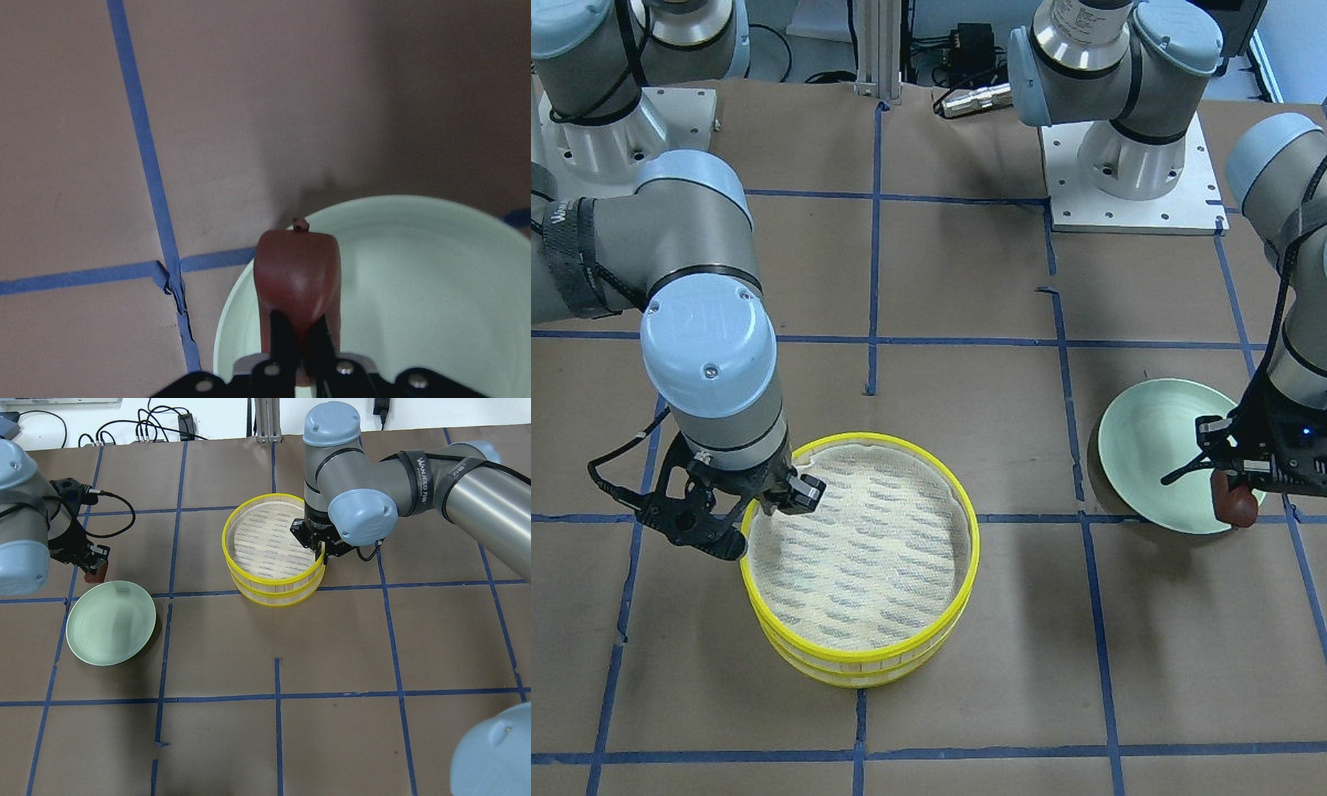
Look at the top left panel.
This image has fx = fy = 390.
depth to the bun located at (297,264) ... 15.8 centimetres.
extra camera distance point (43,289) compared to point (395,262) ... 3.6 centimetres.
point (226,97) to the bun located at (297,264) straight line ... 13.2 centimetres.
